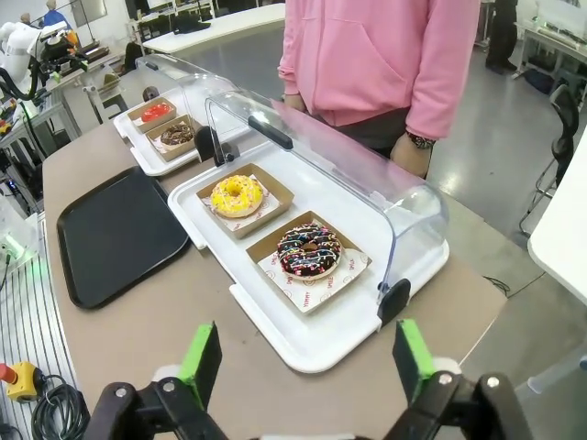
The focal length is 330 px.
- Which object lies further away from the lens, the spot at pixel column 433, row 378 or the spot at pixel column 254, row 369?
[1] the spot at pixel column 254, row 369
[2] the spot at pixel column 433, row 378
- [1]
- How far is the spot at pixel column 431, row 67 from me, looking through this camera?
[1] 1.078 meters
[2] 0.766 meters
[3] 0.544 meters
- [3]
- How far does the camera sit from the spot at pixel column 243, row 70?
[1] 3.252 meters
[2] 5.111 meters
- [1]
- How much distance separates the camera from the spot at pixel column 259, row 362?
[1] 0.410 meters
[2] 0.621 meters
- [1]
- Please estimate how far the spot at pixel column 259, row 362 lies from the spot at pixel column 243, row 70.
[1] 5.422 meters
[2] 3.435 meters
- [2]
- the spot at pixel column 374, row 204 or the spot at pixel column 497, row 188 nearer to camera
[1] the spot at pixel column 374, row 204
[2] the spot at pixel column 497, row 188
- [1]
